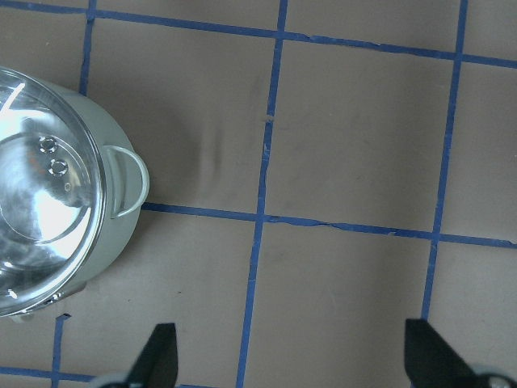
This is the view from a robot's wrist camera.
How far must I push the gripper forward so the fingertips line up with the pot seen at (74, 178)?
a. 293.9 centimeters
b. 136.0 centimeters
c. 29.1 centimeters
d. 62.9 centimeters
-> c. 29.1 centimeters
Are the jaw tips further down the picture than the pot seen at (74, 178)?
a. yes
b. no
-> a. yes
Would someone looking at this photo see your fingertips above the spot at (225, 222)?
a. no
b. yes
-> a. no
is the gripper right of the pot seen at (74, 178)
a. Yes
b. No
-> a. Yes
